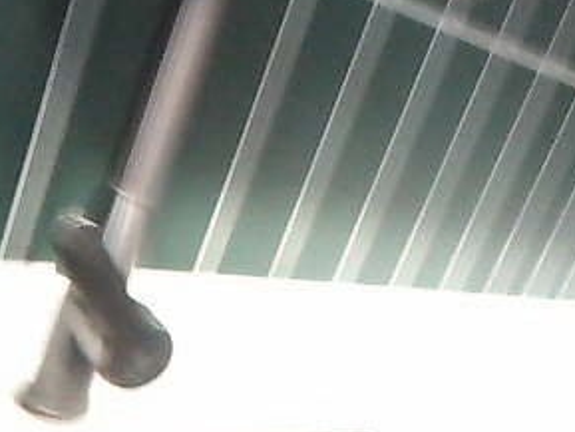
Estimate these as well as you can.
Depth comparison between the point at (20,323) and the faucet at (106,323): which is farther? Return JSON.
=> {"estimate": "point at (20,323)"}
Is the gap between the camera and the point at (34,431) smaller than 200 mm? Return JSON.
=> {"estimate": false}
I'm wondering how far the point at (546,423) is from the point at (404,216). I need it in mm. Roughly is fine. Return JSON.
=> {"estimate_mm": 237}
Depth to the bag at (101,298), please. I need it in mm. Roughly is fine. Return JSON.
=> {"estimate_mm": null}
